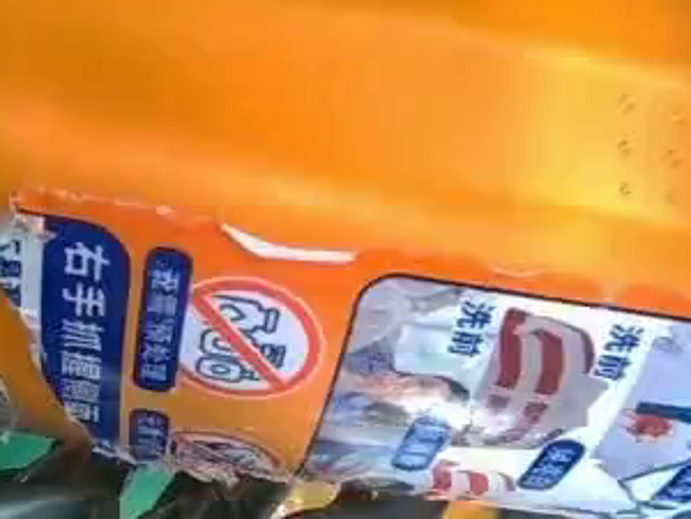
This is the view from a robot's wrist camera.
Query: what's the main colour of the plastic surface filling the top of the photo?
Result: orange
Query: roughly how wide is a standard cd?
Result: about 12 cm
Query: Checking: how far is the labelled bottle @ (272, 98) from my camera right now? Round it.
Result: ~9 cm.
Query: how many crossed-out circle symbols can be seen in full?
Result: one
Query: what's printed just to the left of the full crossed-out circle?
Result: a blue box with white chinese writing
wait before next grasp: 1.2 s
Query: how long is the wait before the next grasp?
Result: 1.2 s
